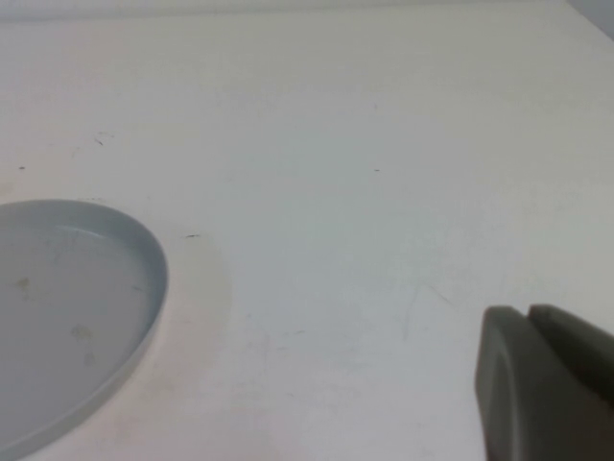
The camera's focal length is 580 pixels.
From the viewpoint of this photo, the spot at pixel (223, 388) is 28.6 cm away.
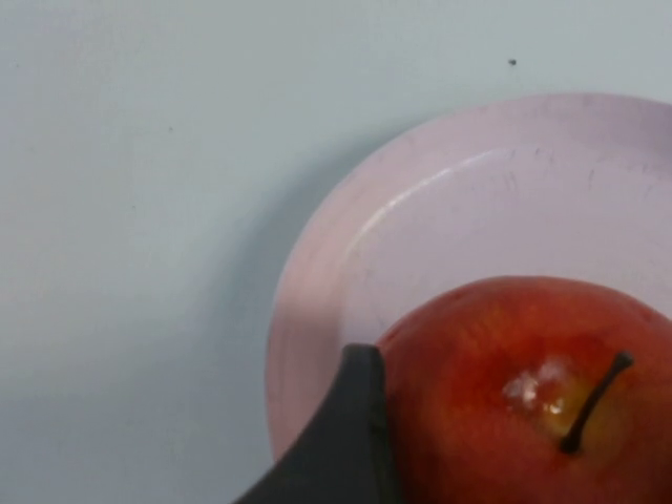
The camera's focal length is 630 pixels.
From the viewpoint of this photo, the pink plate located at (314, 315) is 20.7 cm away.
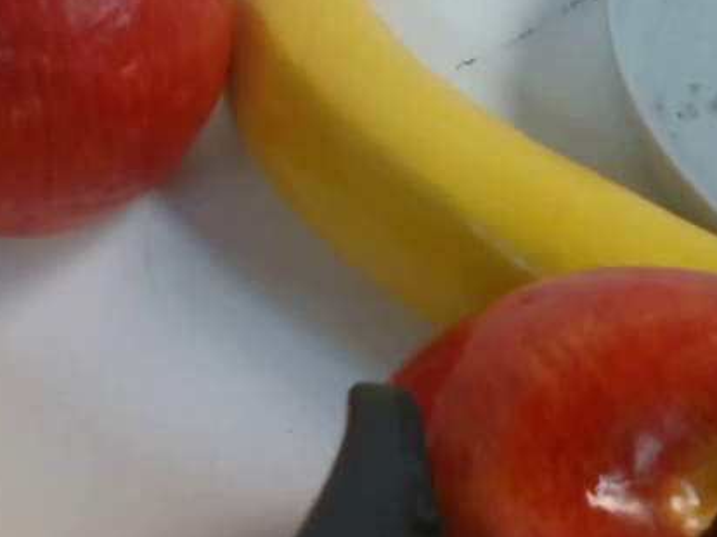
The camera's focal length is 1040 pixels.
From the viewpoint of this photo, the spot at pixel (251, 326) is 20.4 cm away.
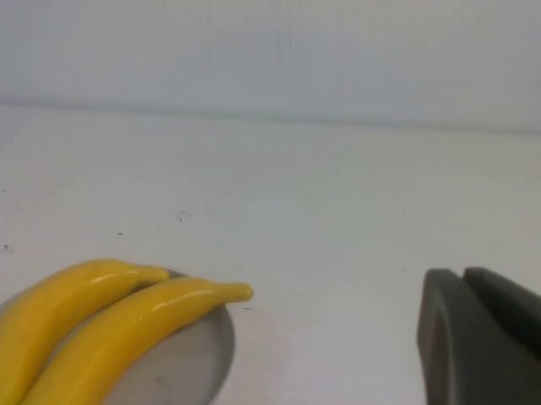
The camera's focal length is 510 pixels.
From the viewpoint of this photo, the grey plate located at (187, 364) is 35.3 cm away.
